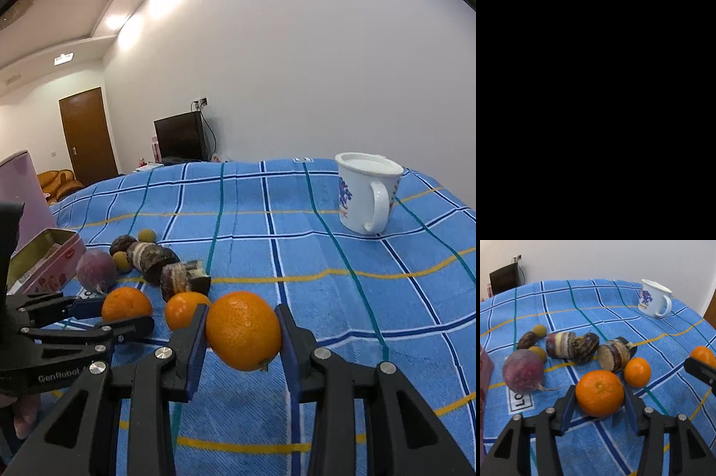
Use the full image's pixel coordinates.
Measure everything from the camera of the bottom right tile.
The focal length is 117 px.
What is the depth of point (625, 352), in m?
0.142
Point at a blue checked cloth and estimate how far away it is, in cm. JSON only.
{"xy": [603, 304], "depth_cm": 30.8}
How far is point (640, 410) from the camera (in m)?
0.078
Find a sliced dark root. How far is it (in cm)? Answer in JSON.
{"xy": [616, 354], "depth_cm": 13.6}
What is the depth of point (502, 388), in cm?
11.2
